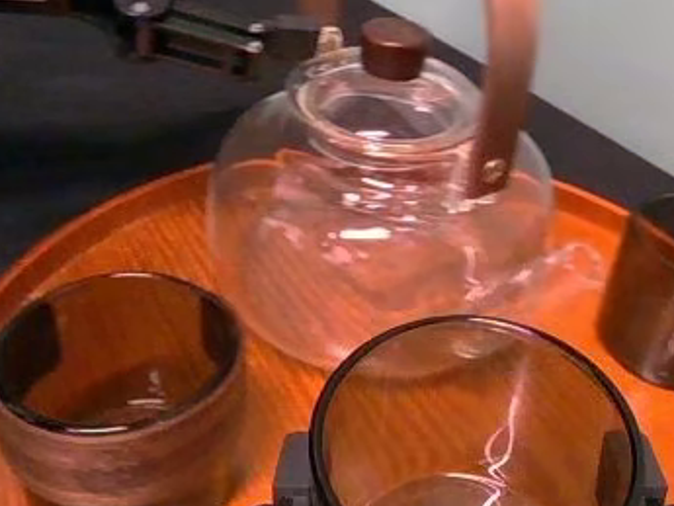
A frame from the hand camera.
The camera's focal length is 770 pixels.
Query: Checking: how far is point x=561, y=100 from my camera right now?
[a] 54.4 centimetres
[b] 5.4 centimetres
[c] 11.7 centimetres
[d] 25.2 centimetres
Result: a
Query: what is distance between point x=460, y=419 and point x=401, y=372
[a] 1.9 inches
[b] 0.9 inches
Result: b
